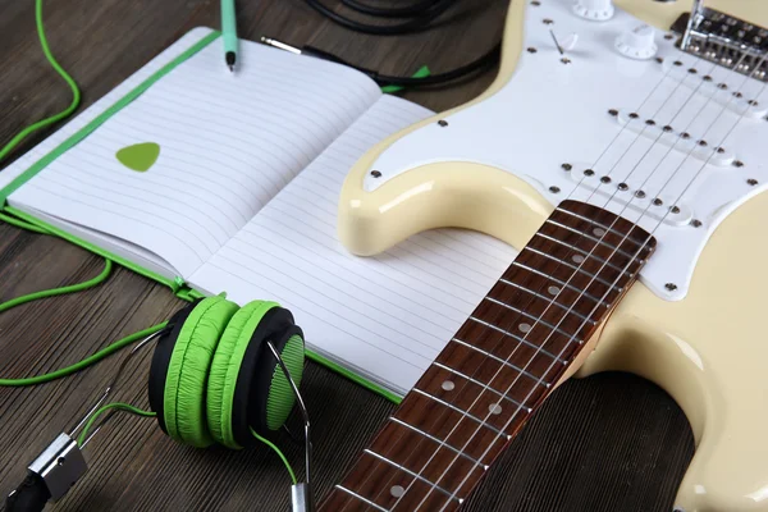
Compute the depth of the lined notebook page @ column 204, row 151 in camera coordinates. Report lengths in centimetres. 96.6 cm from the camera.
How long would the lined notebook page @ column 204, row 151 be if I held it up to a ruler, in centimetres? Probably 24.1 cm.
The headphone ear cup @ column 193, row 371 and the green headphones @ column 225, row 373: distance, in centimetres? Somewhere around 1.6 cm.
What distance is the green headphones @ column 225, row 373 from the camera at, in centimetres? It's 76.6 cm away.
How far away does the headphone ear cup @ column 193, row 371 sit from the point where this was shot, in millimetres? Roughly 764 mm.
